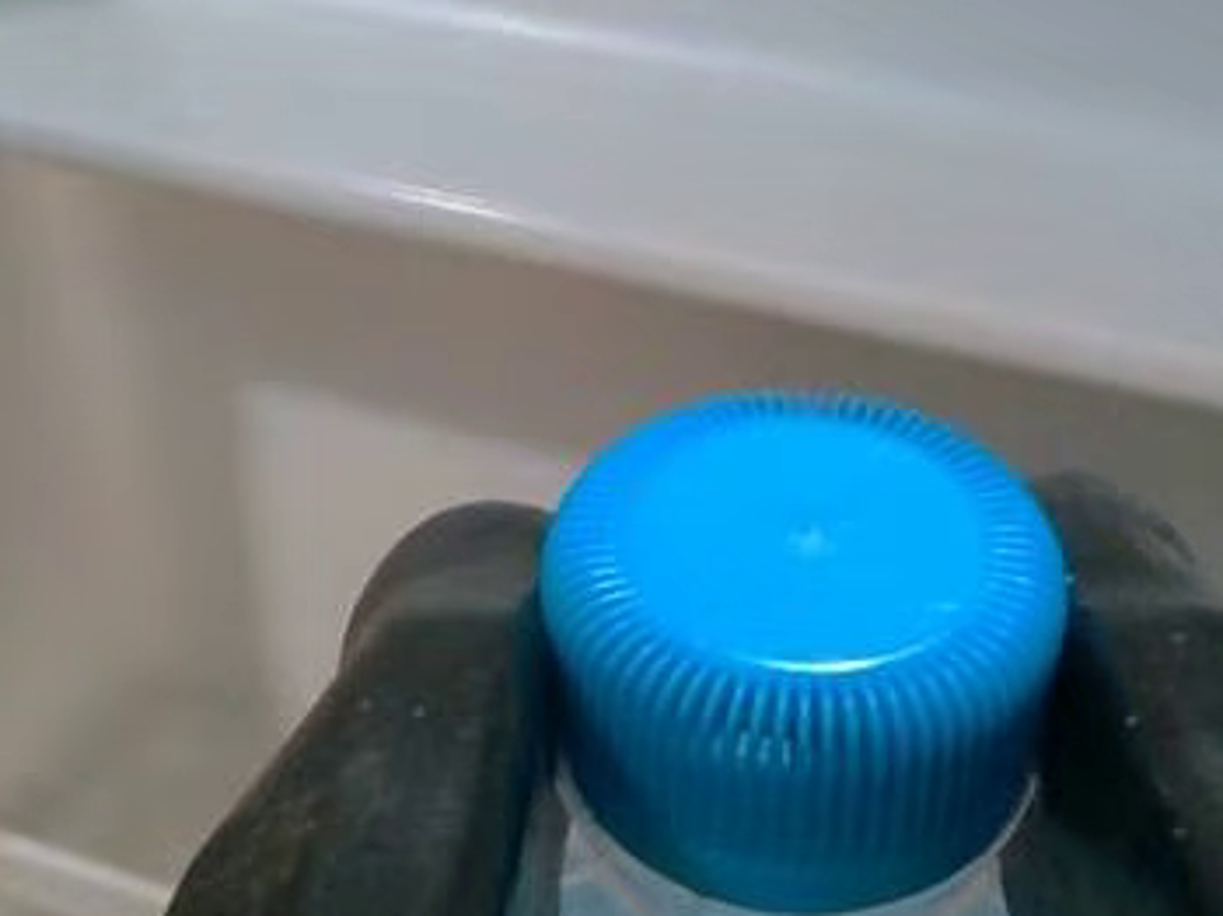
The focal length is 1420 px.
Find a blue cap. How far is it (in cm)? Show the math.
Pixel: (805, 606)
Opposite edges: (539, 593), (1040, 707)
Apparent span = √((1040 - 539)² + (707 - 593)²) = 514 px
Actual span ≈ 2.8 cm
Distance from the camera = focal length · actual span / apparent span = 1420 · 2.8 / 514 = 7.7 cm
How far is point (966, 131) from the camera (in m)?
0.231
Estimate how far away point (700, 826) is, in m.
0.075
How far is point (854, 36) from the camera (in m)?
0.231
